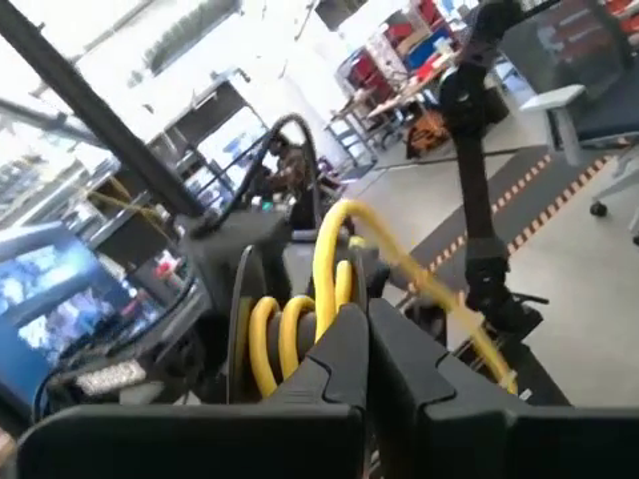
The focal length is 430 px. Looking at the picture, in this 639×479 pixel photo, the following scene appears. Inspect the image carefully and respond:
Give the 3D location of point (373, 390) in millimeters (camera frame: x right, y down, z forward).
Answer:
(11, 30, 85)

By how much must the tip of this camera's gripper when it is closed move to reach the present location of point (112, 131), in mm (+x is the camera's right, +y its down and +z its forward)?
(-257, -148, 405)

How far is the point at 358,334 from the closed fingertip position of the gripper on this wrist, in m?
0.029

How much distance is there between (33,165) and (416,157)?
12.533 feet

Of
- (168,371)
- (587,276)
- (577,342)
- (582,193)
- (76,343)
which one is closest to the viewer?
(168,371)

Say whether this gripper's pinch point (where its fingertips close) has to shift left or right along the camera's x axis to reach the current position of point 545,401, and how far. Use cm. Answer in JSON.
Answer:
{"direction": "right", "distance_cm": 33.9}

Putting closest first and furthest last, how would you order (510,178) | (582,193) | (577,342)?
1. (577,342)
2. (582,193)
3. (510,178)

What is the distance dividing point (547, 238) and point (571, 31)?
936 millimetres

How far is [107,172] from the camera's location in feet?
13.857

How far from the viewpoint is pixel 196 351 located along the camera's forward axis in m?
0.319

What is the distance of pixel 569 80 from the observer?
171.3 centimetres

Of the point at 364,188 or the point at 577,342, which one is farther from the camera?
the point at 364,188

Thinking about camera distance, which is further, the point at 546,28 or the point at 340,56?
the point at 340,56

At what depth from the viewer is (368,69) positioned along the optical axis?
5.184m

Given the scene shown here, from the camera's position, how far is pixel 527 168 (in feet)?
9.288

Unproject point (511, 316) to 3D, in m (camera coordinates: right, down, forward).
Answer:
(0.296, 0.118, 0.653)

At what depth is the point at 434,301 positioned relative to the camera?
33.1 cm

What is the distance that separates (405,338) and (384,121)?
5.549 metres

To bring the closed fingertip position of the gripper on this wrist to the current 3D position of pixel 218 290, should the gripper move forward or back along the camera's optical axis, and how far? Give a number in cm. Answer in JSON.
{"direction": "forward", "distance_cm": 18.5}

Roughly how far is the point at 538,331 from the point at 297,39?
4549 millimetres

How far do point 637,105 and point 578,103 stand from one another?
19.6cm

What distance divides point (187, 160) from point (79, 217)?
1.340 metres

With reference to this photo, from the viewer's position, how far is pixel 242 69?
5124 millimetres

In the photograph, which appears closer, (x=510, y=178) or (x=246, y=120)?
(x=510, y=178)

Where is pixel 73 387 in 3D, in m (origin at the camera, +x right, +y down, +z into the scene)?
(-0.229, 0.139, 0.403)

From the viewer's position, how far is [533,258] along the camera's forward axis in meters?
2.073

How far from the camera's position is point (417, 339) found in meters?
0.078
